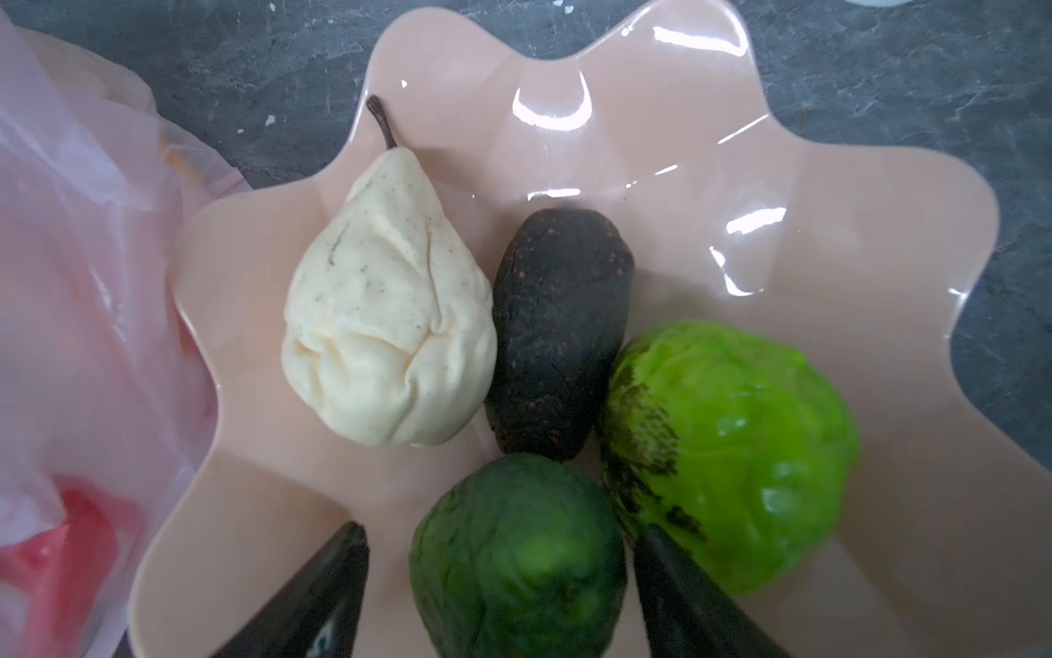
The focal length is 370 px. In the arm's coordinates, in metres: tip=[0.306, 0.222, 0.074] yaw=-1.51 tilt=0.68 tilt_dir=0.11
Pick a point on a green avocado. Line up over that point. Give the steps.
Green avocado: pixel (516, 554)
Spot straight below the gripper: (499, 539)
Gap right in the image ≈ 0.004 m
Gap up in the image ≈ 0.002 m
Image right, in the arm's axes = (cos(yaw), sin(yaw)) = (cos(-1.51), sin(-1.51)) = (0.061, -0.998)
Image up, in the arm's axes = (-sin(yaw), cos(yaw)) = (0.998, 0.061)
Move = gap right · image right + gap up · image up = 0.004 · (0.061, -0.998) + 0.002 · (0.998, 0.061) = (0.002, -0.004) m
New position = tip + move = (0.306, 0.222) + (0.002, -0.004) = (0.308, 0.218) m
Distance to move = √(0.002² + (-0.004)²) = 0.004 m
Lined up to begin with (within 0.02 m)? 0.004 < 0.02, so yes
